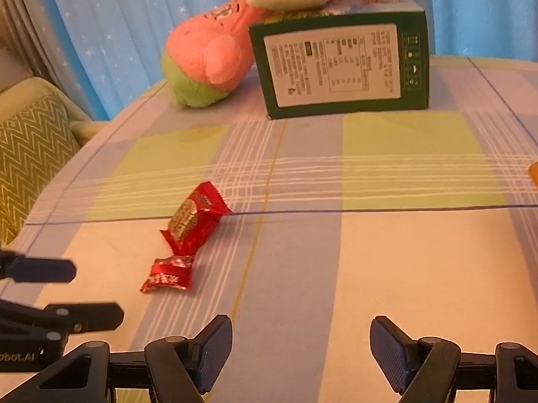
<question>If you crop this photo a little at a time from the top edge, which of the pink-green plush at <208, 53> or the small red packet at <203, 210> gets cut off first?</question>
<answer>the pink-green plush</answer>
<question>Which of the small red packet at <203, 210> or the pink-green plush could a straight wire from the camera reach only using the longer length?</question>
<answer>the pink-green plush</answer>
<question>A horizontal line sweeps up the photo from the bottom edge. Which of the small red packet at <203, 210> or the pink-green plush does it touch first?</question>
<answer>the small red packet</answer>
